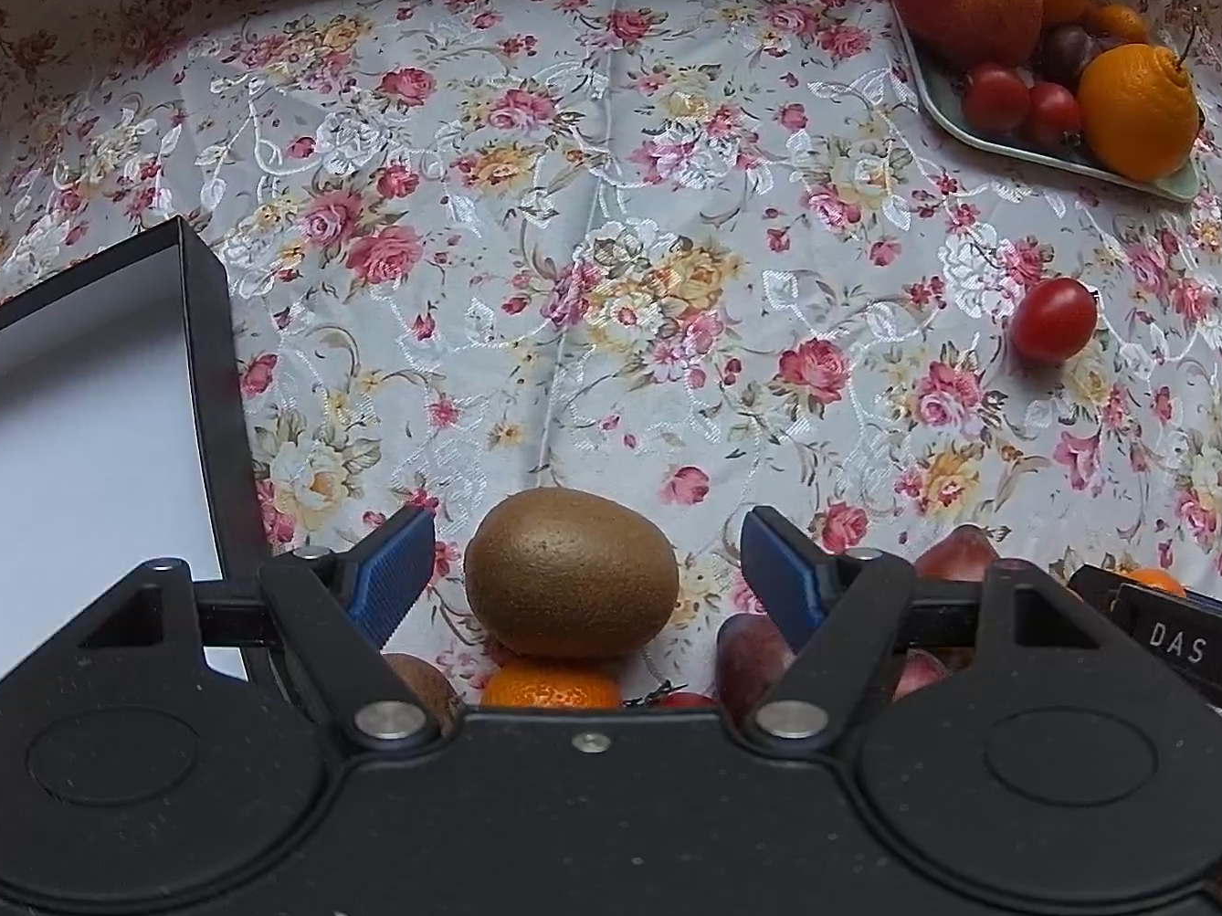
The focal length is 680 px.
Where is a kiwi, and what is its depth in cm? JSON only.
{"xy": [572, 571], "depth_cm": 16.1}
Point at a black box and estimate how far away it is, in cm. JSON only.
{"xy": [209, 350], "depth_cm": 20.2}
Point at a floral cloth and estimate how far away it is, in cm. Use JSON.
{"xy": [588, 240], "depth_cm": 24.3}
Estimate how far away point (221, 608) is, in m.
0.085
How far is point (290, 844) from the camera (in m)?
0.042
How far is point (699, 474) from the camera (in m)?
0.213
